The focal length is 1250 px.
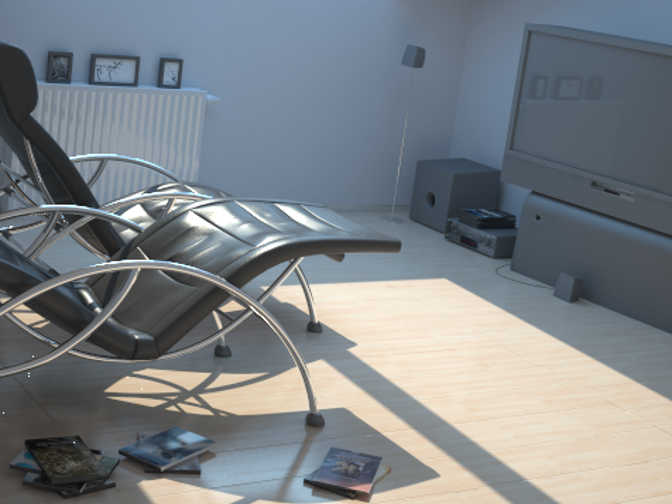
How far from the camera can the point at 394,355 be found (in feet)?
18.7

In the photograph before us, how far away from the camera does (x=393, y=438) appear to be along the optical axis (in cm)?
475

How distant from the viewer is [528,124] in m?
7.43

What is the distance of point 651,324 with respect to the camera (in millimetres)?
6743

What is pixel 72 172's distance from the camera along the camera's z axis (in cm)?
506

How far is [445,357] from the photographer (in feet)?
18.9

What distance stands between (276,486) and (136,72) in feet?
12.4

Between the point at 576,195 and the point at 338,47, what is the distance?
196cm

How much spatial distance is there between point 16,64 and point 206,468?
174cm

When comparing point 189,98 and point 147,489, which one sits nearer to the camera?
point 147,489

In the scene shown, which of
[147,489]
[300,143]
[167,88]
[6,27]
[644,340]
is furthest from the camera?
[300,143]

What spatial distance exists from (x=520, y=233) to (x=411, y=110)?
5.07 ft

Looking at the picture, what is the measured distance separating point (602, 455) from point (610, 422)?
383mm

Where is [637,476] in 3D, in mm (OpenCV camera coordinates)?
(1111, 828, 4719)

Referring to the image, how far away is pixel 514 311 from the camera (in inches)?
263

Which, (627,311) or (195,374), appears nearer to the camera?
(195,374)

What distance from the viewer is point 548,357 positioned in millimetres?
5967

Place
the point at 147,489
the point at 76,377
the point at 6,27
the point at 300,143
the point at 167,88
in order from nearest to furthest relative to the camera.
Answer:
the point at 147,489, the point at 76,377, the point at 6,27, the point at 167,88, the point at 300,143

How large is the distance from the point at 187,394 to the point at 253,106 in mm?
3377

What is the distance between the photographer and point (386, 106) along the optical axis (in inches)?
334

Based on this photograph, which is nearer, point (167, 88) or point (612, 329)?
point (612, 329)

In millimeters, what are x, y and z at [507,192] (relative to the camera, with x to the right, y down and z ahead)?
(1140, -397, 8398)

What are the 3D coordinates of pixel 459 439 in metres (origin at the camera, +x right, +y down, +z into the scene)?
(0.47, 0.71, 4.83)
